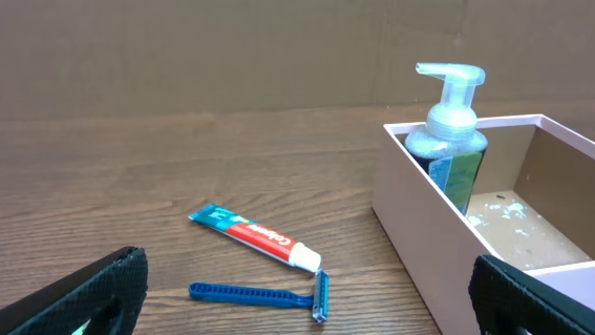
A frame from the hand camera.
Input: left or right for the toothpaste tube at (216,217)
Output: Left
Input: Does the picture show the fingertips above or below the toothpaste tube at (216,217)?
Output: Below
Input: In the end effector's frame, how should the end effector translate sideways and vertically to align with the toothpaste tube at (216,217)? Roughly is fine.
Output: Left by 9 cm, down by 15 cm
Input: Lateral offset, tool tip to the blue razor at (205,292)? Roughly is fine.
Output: Left by 8 cm
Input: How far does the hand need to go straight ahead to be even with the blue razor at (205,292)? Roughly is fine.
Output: 12 cm
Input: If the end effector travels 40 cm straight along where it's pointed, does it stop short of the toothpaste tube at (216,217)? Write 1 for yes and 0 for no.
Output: 0
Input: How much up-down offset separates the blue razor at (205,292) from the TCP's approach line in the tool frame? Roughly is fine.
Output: Down by 15 cm
